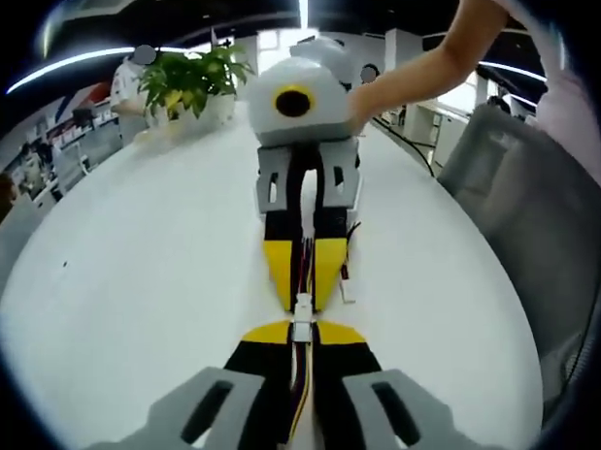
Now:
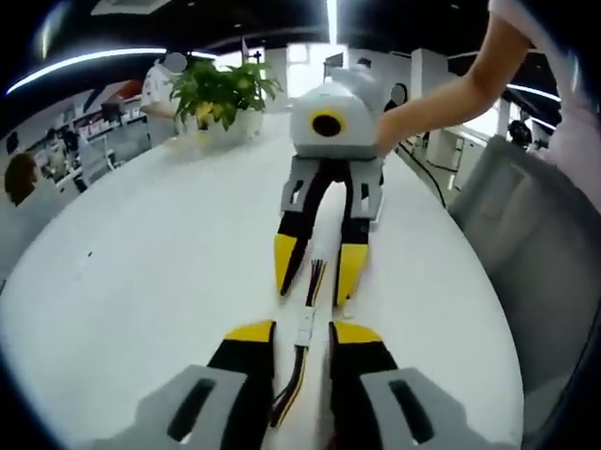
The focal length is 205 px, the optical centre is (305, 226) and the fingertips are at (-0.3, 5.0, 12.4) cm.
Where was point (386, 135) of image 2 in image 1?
[360, 110]
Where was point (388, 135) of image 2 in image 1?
[361, 110]
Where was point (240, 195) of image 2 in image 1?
[213, 180]
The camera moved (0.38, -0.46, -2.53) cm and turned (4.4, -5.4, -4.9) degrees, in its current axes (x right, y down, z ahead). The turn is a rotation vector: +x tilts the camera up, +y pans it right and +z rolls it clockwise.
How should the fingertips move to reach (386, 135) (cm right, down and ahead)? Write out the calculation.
Same point in image 1: (360, 110)
Lens distortion: too large to triangulate
Depth by eye: about 21.9 cm
Right of the camera: about 9.9 cm
Down from the camera: about -11.1 cm
Offset = (right, down, depth) - fingertips = (9.9, -11.1, 21.9) - (-0.3, 5.0, 12.4) = (10.2, -16.1, 9.5) cm
Would the fingertips close on that exact spot? no
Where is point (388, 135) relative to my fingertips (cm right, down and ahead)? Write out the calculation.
Same point in image 1: (361, 110)
Lens distortion: too large to triangulate
Depth by eye: about 22.1 cm
Right of the camera: about 10.3 cm
Down from the camera: about -11.3 cm
Offset = (right, down, depth) - fingertips = (10.3, -11.3, 22.1) - (-0.3, 5.0, 12.4) = (10.6, -16.3, 9.7) cm
Would the fingertips close on that exact spot? no
